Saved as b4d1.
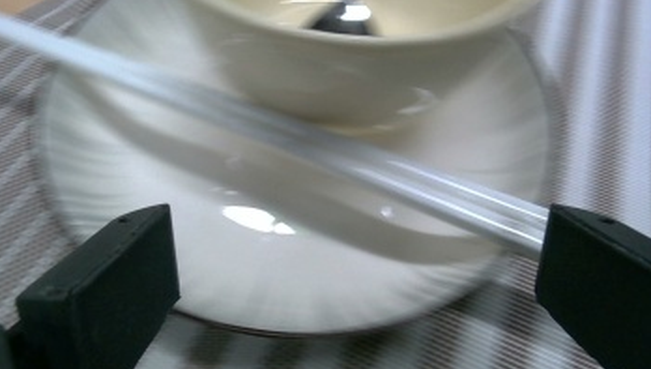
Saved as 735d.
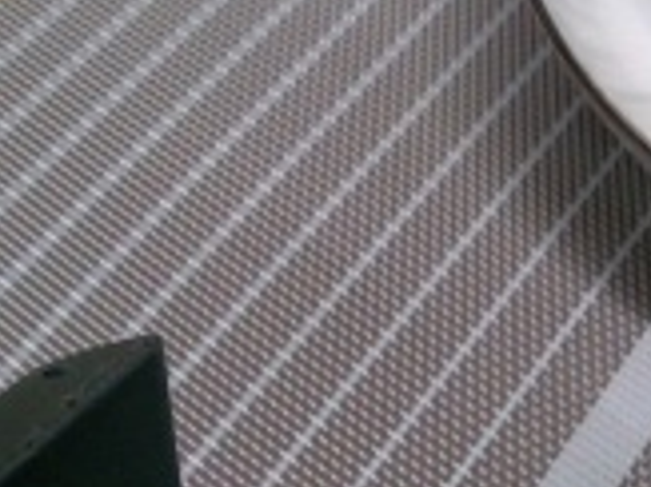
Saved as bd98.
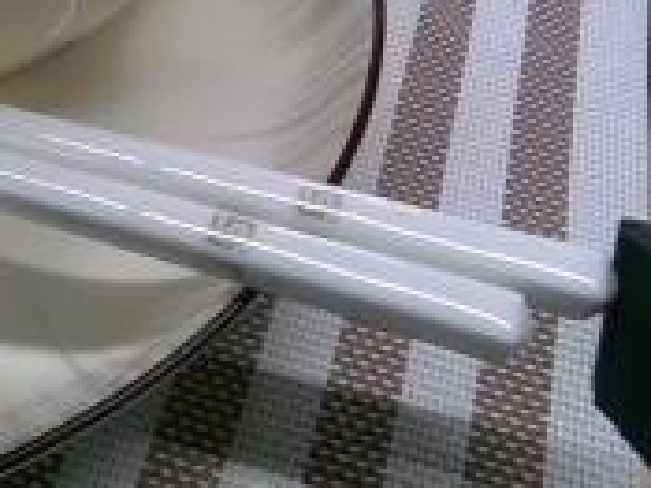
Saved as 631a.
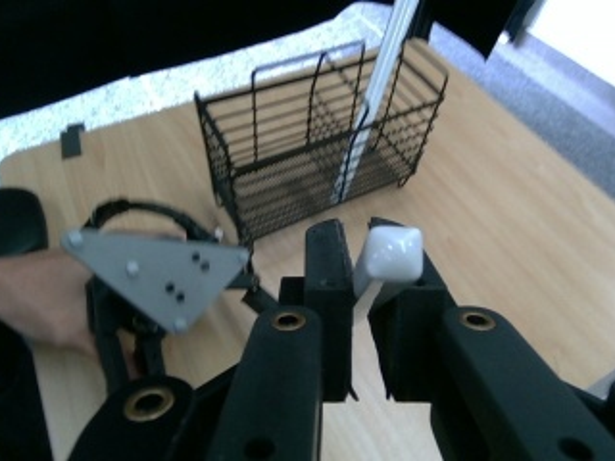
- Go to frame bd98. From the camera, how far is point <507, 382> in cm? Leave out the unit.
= 13
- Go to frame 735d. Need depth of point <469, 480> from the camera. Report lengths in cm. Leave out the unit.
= 14
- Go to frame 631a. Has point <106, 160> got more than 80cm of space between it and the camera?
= no
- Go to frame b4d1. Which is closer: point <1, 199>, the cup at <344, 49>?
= cup at <344, 49>
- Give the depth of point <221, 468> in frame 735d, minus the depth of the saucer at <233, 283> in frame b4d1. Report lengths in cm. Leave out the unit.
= 3
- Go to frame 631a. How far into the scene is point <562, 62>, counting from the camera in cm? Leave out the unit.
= 162
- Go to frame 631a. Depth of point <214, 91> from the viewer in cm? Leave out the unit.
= 152
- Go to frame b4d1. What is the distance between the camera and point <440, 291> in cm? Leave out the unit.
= 11
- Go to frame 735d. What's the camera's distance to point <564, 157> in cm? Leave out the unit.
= 17
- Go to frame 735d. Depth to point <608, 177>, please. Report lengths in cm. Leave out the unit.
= 16
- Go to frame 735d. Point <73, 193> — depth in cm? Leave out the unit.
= 18
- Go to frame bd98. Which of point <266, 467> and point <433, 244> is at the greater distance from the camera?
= point <266, 467>
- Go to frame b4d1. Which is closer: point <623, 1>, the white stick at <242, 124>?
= white stick at <242, 124>
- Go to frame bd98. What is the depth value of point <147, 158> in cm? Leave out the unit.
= 10
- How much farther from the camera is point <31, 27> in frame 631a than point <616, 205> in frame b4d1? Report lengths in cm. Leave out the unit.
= 86
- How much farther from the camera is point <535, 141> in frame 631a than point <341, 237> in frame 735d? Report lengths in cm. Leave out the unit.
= 35
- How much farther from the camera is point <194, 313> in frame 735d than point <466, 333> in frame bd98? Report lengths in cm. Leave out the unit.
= 7
